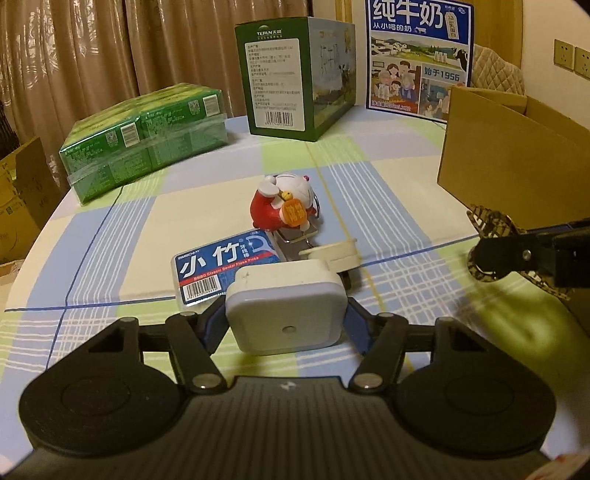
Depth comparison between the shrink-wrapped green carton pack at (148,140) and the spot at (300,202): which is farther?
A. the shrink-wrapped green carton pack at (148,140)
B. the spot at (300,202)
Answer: A
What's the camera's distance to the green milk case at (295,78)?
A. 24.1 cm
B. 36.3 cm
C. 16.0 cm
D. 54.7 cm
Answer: B
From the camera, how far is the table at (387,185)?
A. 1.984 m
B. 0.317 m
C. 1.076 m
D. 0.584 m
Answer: B
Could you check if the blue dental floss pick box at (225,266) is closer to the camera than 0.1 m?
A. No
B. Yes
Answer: A
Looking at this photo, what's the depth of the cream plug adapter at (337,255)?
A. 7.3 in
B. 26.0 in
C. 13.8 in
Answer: A
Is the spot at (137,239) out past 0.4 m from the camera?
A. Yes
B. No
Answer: B
